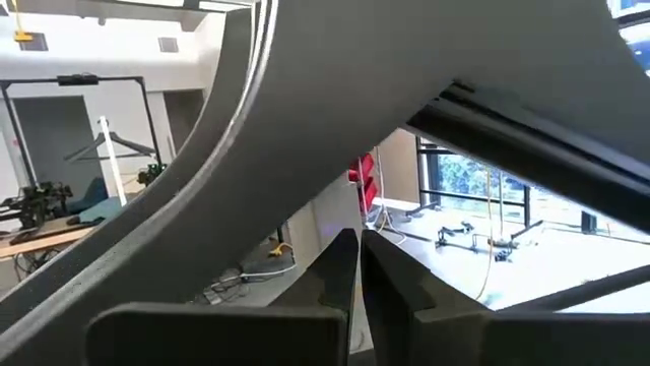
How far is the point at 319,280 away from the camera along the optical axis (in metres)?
0.069

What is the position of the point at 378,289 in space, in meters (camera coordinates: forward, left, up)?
(0.079, -0.012, -0.025)

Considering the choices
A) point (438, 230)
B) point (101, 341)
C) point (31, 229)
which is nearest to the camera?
point (101, 341)

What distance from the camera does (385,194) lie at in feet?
12.872

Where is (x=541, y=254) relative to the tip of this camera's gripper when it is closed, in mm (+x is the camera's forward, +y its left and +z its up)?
(2419, -1650, -511)

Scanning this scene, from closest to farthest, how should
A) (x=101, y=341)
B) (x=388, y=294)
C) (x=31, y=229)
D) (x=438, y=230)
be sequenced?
(x=101, y=341) < (x=388, y=294) < (x=31, y=229) < (x=438, y=230)

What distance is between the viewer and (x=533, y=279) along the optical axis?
2228mm

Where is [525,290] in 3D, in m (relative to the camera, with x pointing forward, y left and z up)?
(2.127, -1.290, -0.678)

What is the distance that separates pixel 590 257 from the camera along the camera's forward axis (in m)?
2.378

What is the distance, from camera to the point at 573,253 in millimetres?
2476

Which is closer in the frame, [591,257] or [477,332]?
[477,332]

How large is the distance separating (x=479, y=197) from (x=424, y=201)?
2.011 feet

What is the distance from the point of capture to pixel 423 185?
12.029 feet

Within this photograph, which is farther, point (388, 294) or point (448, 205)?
point (448, 205)

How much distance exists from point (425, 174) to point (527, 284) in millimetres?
1664

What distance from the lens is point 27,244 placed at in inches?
77.00

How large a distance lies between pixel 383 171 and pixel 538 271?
1.945 meters

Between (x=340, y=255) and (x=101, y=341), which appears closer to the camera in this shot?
(x=101, y=341)

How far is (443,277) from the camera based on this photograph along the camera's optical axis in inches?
95.31

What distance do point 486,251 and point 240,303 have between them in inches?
79.92

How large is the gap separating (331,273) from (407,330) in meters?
0.019

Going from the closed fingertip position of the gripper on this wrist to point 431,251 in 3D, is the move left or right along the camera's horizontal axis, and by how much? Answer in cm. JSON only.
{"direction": "right", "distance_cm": 88.8}

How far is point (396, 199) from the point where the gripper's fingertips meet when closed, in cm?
383.0

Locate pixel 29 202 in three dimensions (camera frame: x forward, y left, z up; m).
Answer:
(2.281, 2.092, -0.116)

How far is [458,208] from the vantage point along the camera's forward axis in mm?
3457

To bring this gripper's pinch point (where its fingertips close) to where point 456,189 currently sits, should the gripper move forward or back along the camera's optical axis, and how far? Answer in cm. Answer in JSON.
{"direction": "forward", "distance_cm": 331.9}

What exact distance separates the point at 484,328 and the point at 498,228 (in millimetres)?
3374
